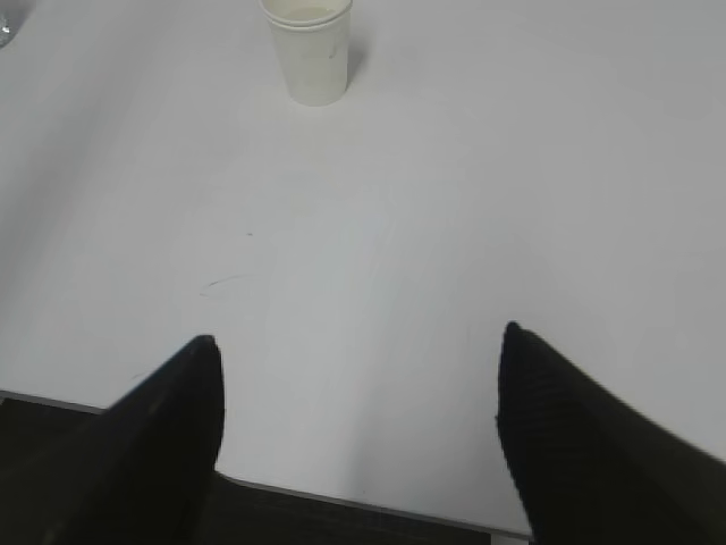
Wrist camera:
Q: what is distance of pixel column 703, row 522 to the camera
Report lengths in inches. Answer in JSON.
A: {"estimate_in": 2.4}
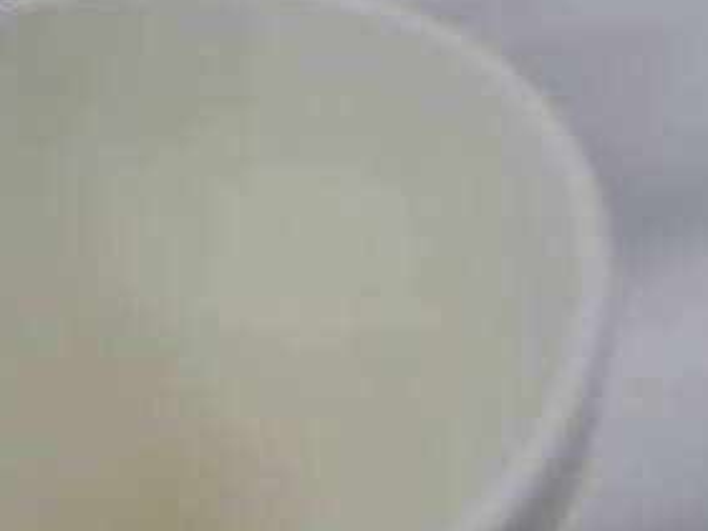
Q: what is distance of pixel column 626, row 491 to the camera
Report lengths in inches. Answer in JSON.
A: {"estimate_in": 9.0}
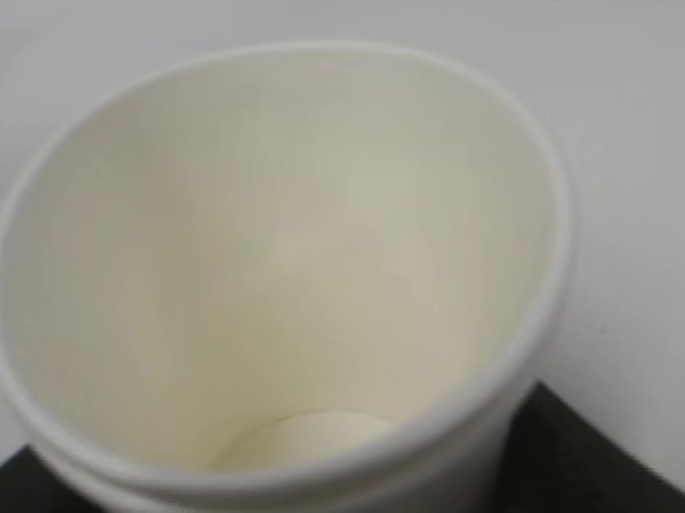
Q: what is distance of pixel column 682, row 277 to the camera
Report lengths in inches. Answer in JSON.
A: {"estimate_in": 7.4}
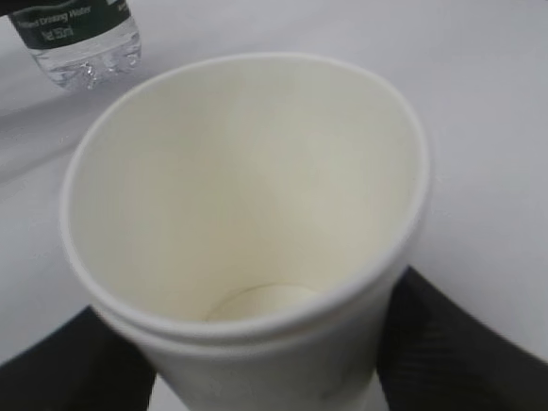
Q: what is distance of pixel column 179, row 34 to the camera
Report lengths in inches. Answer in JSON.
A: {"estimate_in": 17.1}
